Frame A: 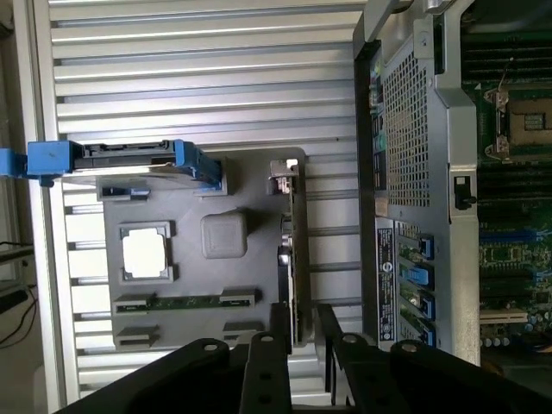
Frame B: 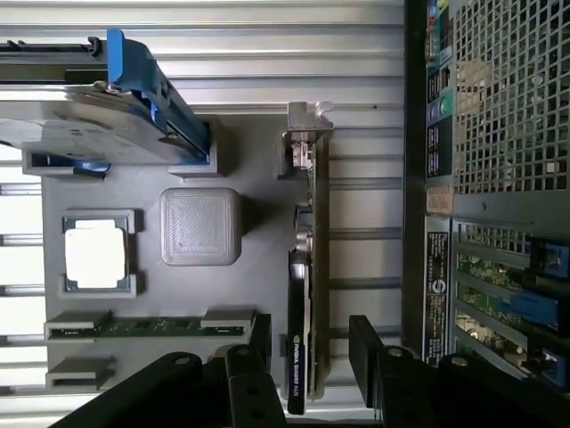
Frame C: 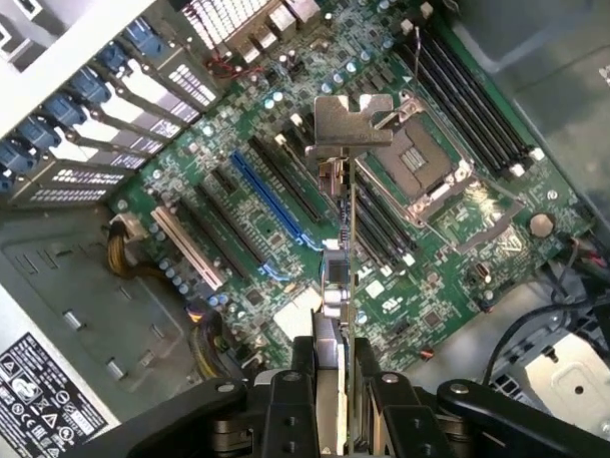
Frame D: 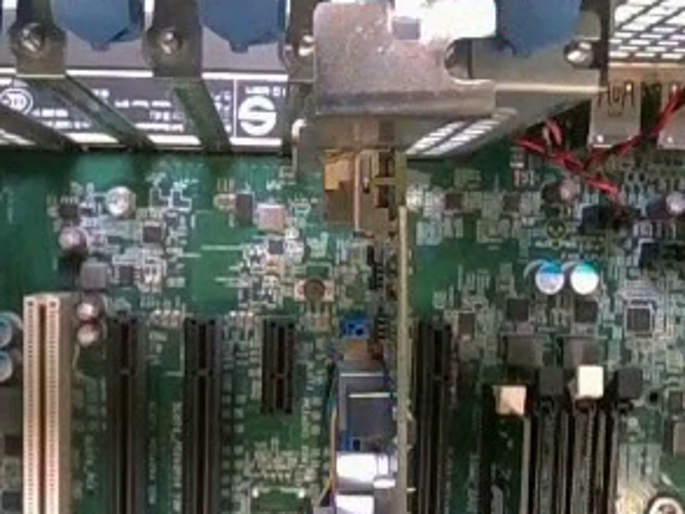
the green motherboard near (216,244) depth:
24.6 cm.
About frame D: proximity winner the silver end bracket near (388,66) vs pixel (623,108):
The silver end bracket near (388,66).
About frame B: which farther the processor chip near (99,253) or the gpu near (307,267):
The processor chip.
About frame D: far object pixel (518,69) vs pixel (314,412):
Pixel (314,412).
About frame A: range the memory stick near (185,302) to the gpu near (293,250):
13.9 cm.
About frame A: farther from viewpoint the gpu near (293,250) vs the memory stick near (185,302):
The memory stick.
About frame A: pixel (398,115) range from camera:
27.4 cm.
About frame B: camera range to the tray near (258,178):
26.7 cm.
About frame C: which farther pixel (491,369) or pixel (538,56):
Pixel (491,369).
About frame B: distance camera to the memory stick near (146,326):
25.3 cm.
